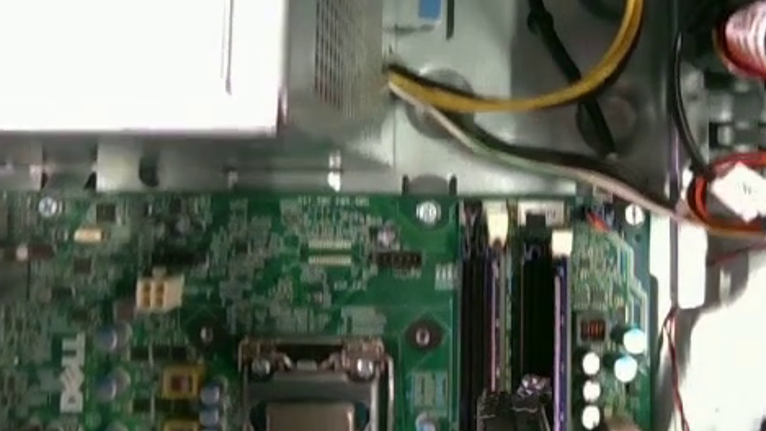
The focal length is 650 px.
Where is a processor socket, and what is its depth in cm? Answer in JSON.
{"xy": [319, 394], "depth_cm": 21.9}
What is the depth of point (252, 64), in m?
0.087
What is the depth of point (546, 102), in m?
0.194
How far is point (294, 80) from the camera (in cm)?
9.2
